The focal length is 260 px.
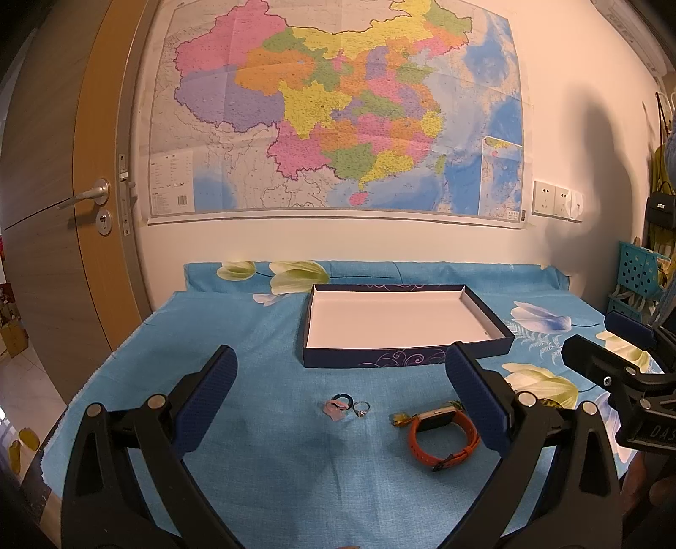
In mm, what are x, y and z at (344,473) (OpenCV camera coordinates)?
(3, 171, 172)

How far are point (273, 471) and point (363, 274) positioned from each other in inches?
16.45

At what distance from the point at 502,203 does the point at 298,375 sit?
568 mm

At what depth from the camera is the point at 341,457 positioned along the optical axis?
188mm

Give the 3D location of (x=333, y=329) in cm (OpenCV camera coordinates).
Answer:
(-1.1, 8.7, 38.5)

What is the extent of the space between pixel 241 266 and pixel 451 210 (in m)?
0.47

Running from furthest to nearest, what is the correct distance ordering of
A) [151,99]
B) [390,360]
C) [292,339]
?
[151,99]
[292,339]
[390,360]

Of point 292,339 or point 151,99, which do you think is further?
point 151,99

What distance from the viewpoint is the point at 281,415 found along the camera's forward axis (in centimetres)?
23.1

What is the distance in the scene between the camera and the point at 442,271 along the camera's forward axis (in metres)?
0.54

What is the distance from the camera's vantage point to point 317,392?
0.27m

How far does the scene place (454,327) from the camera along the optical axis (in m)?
0.39

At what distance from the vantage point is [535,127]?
0.44 meters

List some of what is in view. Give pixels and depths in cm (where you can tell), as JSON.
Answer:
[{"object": "dark blue ring", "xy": [341, 399]}, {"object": "wooden door", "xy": [64, 211]}, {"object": "blue floral cloth", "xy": [262, 338], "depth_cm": 35.4}, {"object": "silver ring", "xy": [361, 408]}]

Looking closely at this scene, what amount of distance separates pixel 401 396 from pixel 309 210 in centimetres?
38.7

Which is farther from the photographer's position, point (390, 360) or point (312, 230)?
point (312, 230)

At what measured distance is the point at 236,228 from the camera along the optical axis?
51.8cm

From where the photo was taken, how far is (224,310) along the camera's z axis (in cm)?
42.0
